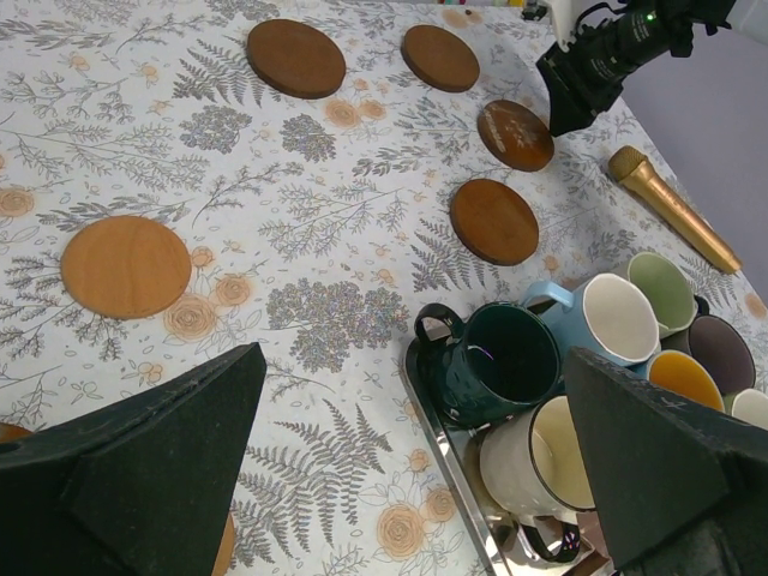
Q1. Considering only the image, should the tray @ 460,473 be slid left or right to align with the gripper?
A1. left

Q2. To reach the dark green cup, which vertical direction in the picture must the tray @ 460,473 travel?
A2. up

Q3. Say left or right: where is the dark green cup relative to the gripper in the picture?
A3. right

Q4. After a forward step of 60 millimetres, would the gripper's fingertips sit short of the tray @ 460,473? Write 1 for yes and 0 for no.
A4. 1

